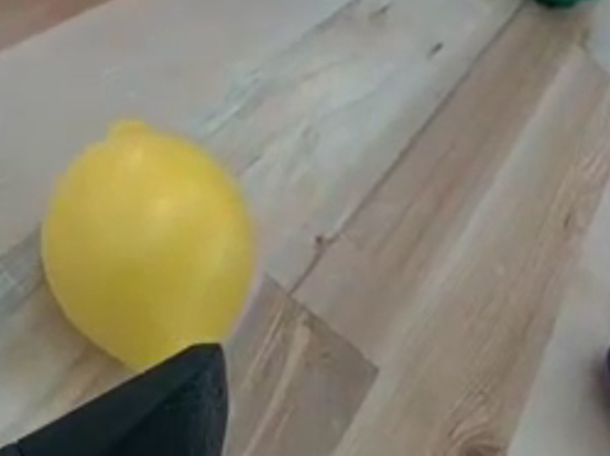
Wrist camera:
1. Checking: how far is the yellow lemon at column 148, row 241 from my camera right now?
The z-distance from the camera to the yellow lemon at column 148, row 241 is 15.3 cm.
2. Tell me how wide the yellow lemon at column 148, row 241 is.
The yellow lemon at column 148, row 241 is roughly 4.6 cm across.
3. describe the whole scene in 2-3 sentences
A lemon-shaped yellow object sits on a wood-plank-patterned surface in pale and brown tones, with a black gripper tip just in front of it. A bit of something green shows at the top right, and a dark object is cut off at the right edge. The image is somewhat blurry.
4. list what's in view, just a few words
yellow lemon, black gripper tip, wood-look surface, bits of a green and a dark object at the edges
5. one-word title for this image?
Lemon
